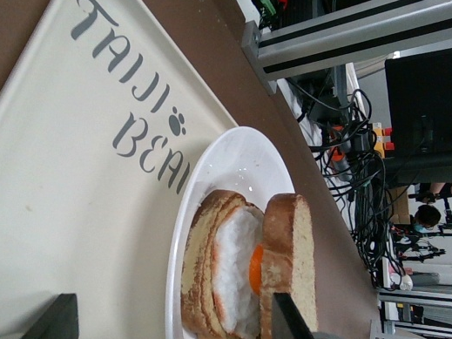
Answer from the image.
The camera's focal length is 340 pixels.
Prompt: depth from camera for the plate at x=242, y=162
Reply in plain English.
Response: 10.5 inches from the camera.

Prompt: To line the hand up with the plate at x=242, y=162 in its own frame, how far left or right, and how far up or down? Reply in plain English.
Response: It's 1.8 inches right and 2.4 inches up in the gripper's frame.

